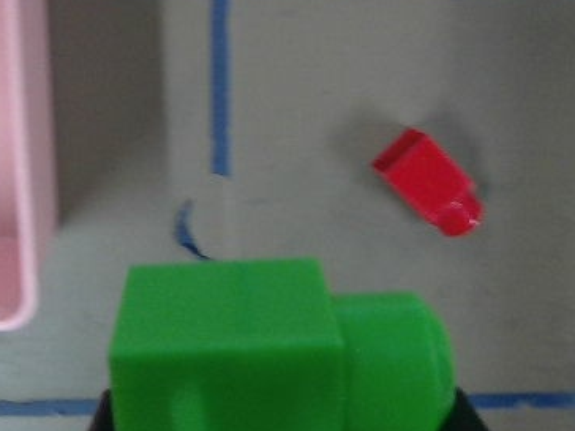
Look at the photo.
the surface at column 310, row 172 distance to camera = 40.4 cm
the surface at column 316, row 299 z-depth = 13.5 cm
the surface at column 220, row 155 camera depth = 39.6 cm
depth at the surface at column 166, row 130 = 38.9 cm
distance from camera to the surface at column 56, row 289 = 40.3 cm
